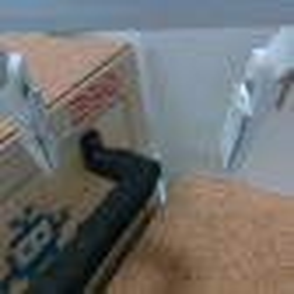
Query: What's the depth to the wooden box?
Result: 32.7 cm
